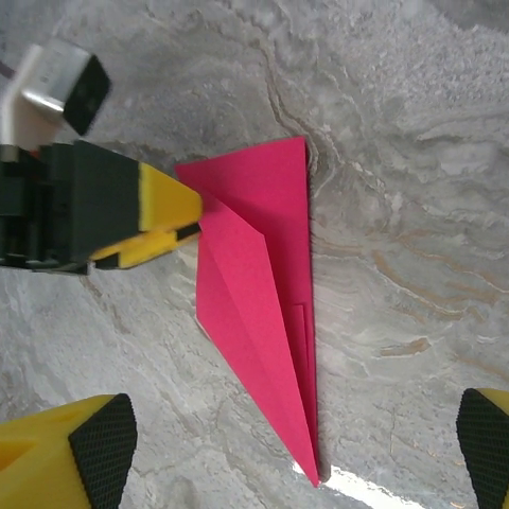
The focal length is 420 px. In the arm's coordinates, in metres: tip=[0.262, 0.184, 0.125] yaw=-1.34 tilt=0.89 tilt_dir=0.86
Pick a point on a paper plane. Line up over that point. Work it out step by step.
Paper plane: at (264, 308)
Where the gripper would land: (447, 382)
Offset right in the picture ≈ -0.092 m
Offset up in the picture ≈ 0.039 m
Picture right, in the arm's axes = (cos(yaw), sin(yaw)) = (cos(-1.34), sin(-1.34)) = (0.229, -0.973)
Picture up, in the arm's axes = (-sin(yaw), cos(yaw)) = (0.973, 0.229)
Move = offset right · picture right + offset up · picture up = -0.092 · (0.229, -0.973) + 0.039 · (0.973, 0.229) = (0.017, 0.098) m
New position = tip + move = (0.262, 0.184) + (0.017, 0.098) = (0.279, 0.282) m
Distance to move = √(0.017² + 0.098²) = 0.099 m
Lined up before the move (within 0.02 m)? 0.099 ≥ 0.02, so no
